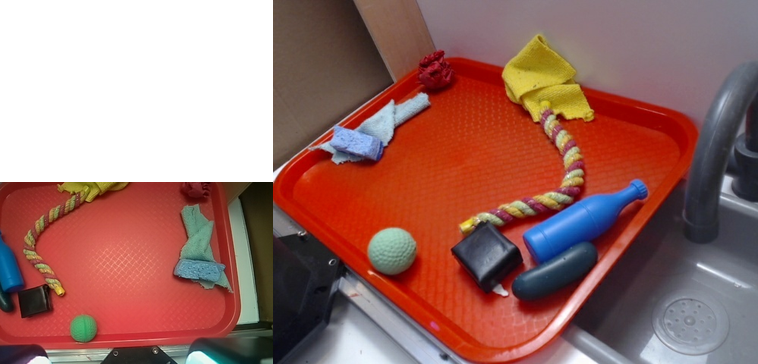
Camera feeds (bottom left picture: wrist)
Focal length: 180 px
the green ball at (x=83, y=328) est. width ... 4.1 cm
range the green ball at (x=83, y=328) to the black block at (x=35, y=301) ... 9.4 cm
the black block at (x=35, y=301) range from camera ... 29.4 cm
